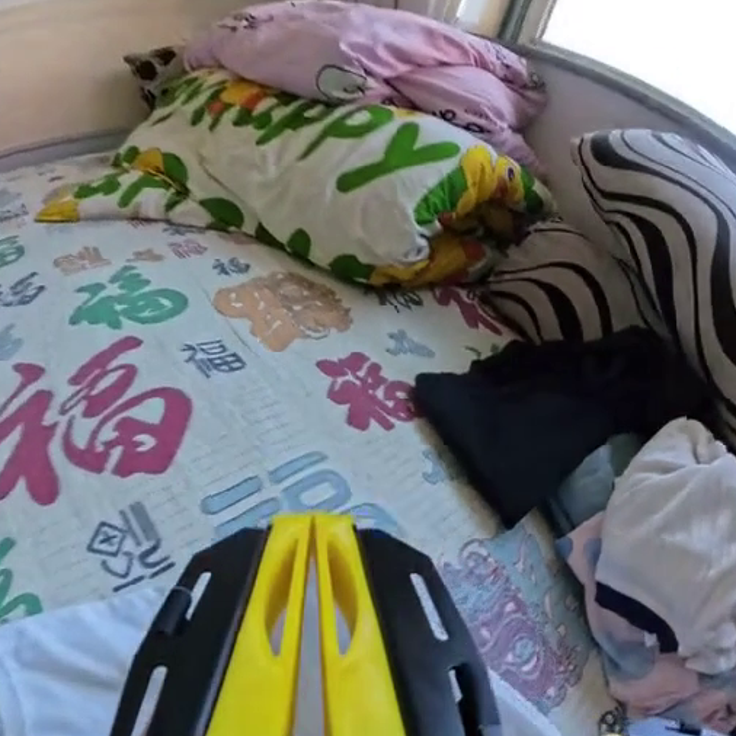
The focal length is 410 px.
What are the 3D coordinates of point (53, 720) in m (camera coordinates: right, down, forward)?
(-0.193, 0.199, 0.131)

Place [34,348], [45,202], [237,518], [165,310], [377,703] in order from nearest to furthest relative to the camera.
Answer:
[377,703] → [237,518] → [34,348] → [165,310] → [45,202]

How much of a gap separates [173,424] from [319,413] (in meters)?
0.143

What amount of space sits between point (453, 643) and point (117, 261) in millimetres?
669

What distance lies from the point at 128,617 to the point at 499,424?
0.390 m

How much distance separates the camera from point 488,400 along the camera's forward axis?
0.460 metres

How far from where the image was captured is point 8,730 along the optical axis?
112 mm

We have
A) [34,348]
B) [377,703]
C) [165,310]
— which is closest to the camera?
[377,703]

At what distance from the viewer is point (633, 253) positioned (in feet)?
1.725

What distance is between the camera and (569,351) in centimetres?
51.0

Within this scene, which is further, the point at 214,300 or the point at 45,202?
the point at 45,202

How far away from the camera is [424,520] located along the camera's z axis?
1.130 ft

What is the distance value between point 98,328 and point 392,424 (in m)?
0.359

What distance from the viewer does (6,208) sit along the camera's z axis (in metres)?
0.681

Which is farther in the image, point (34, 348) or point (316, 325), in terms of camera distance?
point (316, 325)

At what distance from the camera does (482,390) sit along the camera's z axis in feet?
1.557

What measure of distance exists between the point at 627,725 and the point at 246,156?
3.071 ft

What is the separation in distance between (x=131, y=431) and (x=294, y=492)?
0.159 metres

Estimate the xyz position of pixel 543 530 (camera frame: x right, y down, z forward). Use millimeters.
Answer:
(187, 154, 382)

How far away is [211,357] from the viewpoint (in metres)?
0.432

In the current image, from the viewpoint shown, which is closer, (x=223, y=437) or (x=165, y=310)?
(x=223, y=437)

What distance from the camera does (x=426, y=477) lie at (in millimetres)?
385

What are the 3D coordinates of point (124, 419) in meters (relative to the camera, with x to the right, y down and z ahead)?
(-0.222, 0.036, 0.332)
